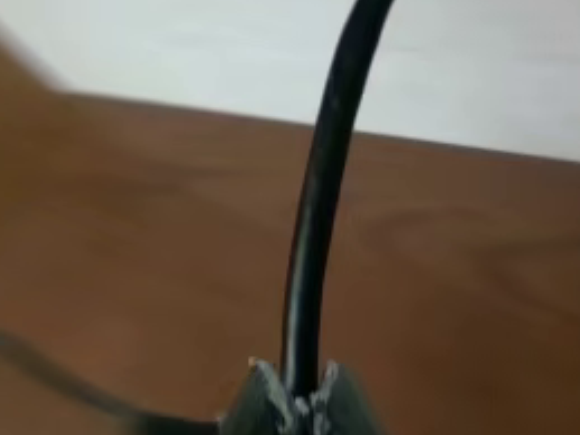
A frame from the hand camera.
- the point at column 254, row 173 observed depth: 81.1 cm
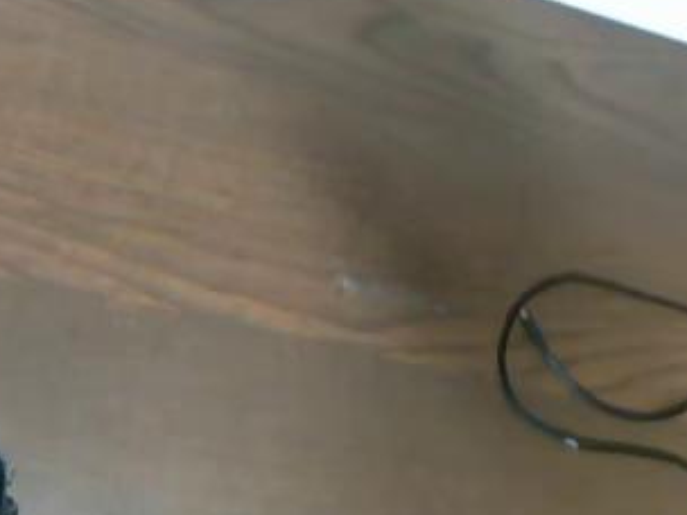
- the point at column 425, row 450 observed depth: 49.0 cm
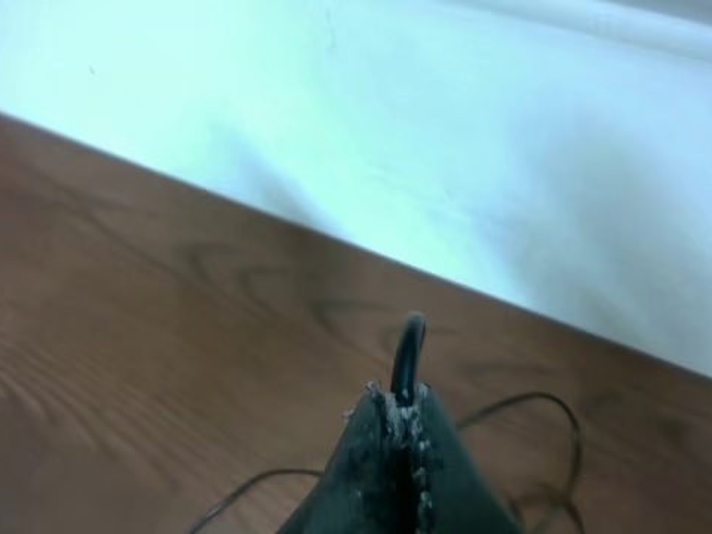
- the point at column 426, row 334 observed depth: 58.4 cm
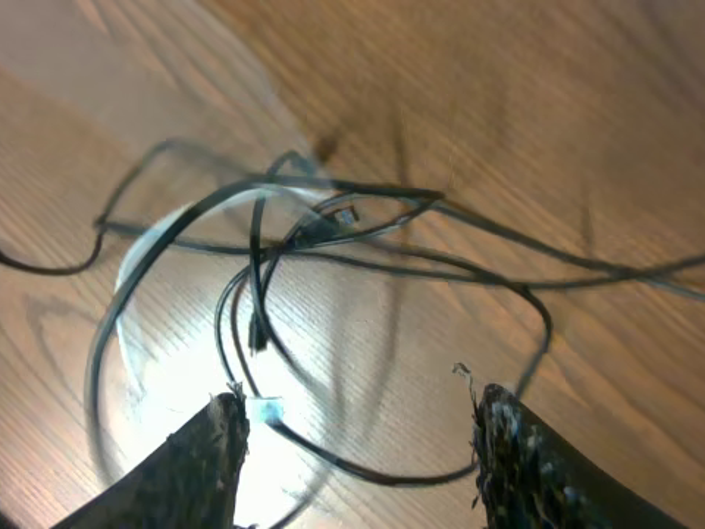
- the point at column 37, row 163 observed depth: 38.2 cm
